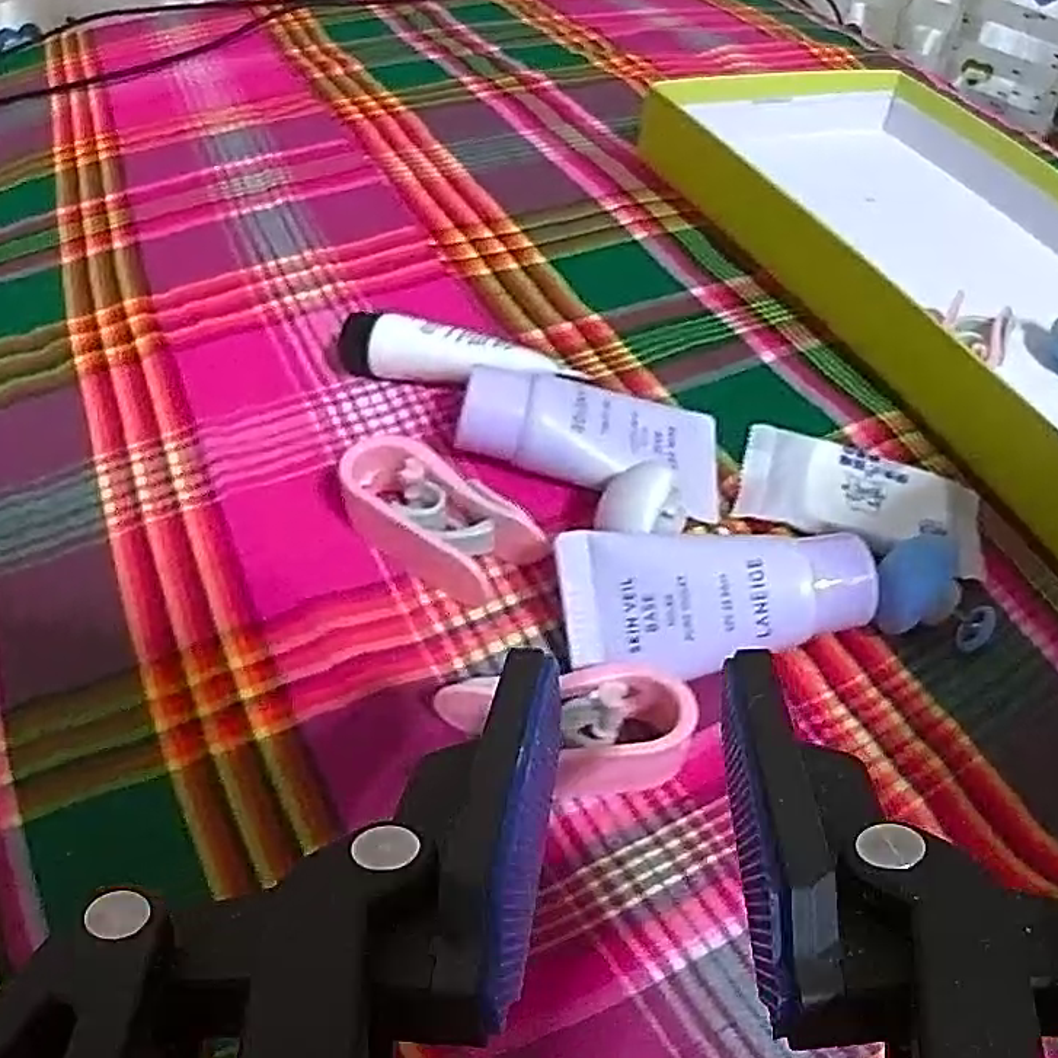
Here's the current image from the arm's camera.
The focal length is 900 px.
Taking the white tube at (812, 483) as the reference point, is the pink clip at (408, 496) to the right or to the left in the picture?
left

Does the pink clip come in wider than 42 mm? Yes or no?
no

